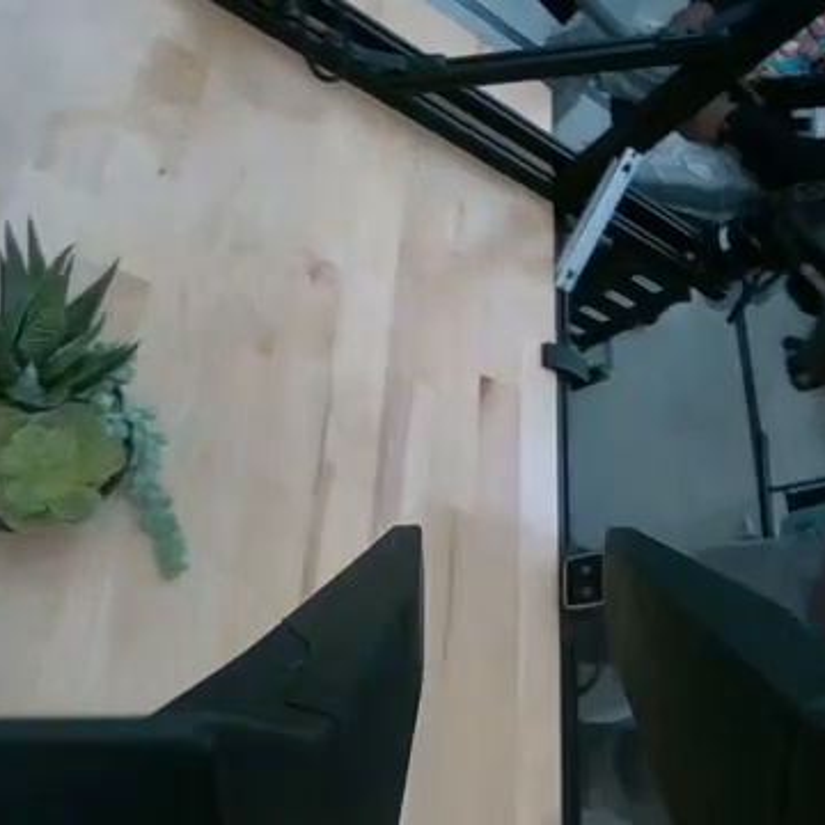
gap fingertips the small potted succulent at [30, 434]	12.4 in.
